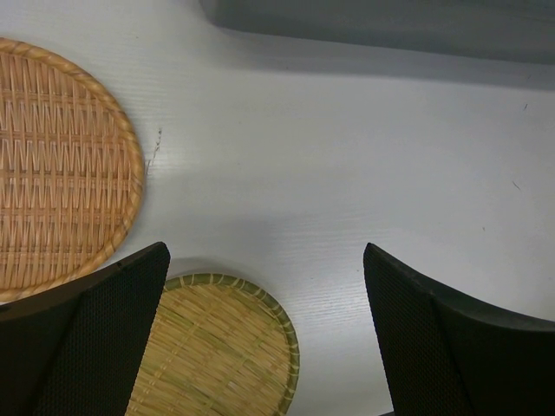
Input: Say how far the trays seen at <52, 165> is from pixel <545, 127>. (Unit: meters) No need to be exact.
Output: 0.54 meters.
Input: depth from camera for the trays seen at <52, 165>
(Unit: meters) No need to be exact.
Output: 0.25 meters.
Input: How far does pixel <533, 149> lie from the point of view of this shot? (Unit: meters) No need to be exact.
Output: 0.42 meters.
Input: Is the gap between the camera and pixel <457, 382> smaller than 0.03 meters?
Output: No.
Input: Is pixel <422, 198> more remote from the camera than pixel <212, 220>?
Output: Yes.
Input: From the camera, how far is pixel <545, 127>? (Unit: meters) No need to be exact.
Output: 0.42 meters.
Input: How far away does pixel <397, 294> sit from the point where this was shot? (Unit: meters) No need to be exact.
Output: 0.10 meters.
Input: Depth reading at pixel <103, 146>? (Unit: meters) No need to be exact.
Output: 0.25 meters.
